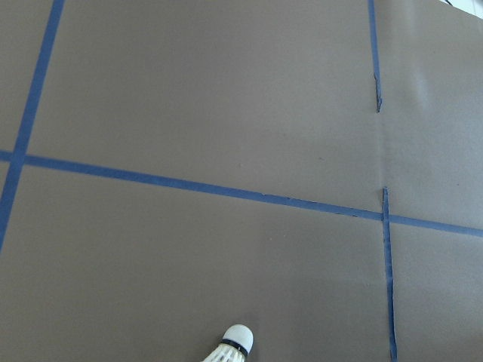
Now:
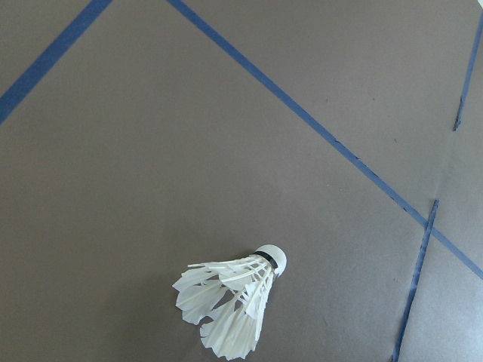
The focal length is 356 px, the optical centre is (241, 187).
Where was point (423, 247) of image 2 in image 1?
[386, 239]
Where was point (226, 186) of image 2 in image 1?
[178, 295]
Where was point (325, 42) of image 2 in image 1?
[218, 112]
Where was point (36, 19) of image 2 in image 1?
out of view
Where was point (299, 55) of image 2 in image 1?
[198, 140]
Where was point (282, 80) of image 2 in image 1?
[191, 173]
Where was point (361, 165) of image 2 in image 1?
[295, 202]
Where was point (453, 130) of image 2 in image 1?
[377, 112]
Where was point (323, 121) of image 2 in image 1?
[244, 185]
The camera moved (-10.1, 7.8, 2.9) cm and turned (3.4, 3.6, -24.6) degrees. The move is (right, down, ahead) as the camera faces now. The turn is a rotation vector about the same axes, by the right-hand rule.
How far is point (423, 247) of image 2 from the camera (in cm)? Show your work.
Match in image 1: (386, 239)
Lens distortion: small
With the camera's turn undone = (386, 239) rotated by (-3.4, -3.6, 24.6) degrees = (324, 310)
Shift in x = 324 - 423 = -99 px
Pixels from centre = 324 - 241 = 83 px
Depth = (focal length * move right - pixels from centre * move ahead) / shift = (356 * (-10.1) - 83 * 2.9) / (-99) = (-3595.6 - 240.7) / (-99) = -3836.3 / (-99) = 38.8 cm
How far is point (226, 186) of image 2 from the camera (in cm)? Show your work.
Match in image 1: (178, 295)
Lens distortion: small
With the camera's turn undone = (178, 295) rotated by (-3.4, -3.6, 24.6) degrees = (109, 277)
Shift in x = 109 - 226 = -117 px
Pixels from centre = 109 - 241 = -132 px
Depth = (focal length * move right - pixels from centre * move ahead) / shift = (356 * (-10.1) - (-132) * 2.9) / (-117) = (-3595.6 - (-382.8)) / (-117) = -3212.8 / (-117) = 27.5 cm
